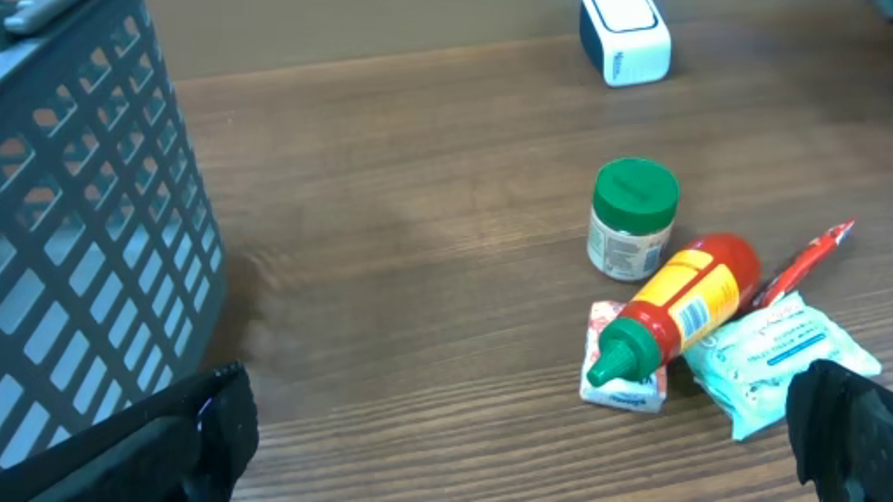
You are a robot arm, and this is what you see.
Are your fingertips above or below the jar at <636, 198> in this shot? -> Below.
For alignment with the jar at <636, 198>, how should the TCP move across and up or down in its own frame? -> Right by 0.081 m, then down by 0.127 m.
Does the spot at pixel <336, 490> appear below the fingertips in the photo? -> Yes.
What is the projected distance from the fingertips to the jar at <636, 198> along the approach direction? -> 0.319 m.
